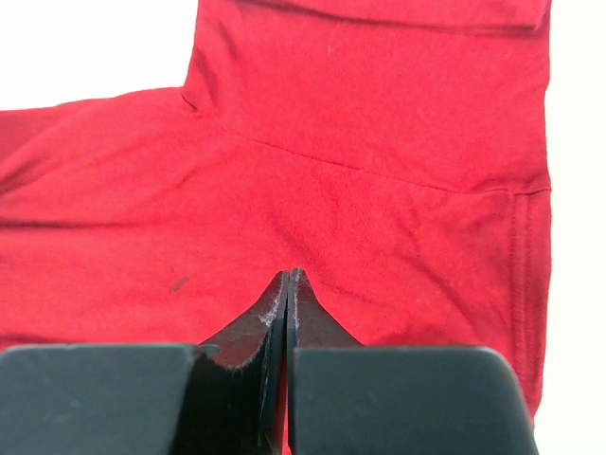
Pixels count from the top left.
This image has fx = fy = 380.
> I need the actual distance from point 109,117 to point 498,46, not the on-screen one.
0.246 meters
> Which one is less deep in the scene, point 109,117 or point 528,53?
point 528,53
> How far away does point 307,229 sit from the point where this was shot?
0.235 meters
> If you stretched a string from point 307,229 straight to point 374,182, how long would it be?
0.050 meters
